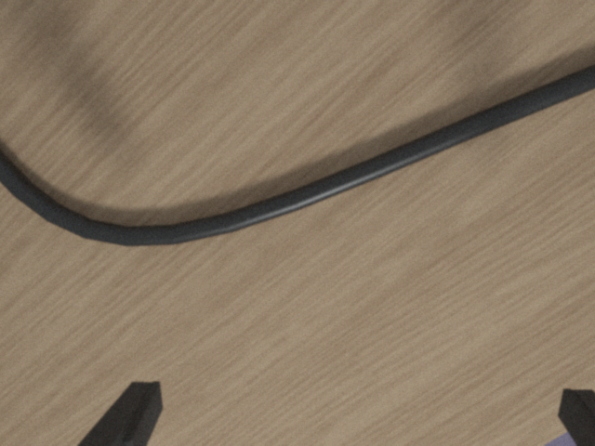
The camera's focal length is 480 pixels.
How should I move, left or right, to get my gripper in line with the point at (570,101)?
right

Tell me the along-axis distance from the gripper's tips to the point at (88,3).
about 0.05 m

how far to strafe and how far to raise or lower to aim at the point at (88,3)
left 0.07 m and up 0.09 m

how far ahead along the gripper direction is the point at (570,101)
about 0.05 m

vertical offset of the point at (570,101) from the tool axis in the end effector's frame?
up 0.06 m

